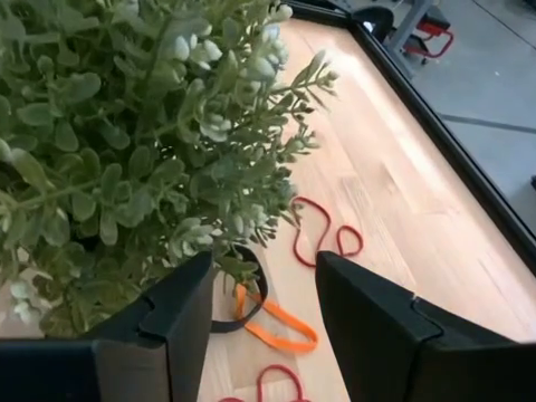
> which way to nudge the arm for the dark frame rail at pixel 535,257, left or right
That's right.
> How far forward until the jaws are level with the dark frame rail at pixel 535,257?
Still 9.3 in.
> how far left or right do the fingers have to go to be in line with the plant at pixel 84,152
That's 1.8 in to the left.
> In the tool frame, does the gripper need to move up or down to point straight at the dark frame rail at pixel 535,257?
Move down.
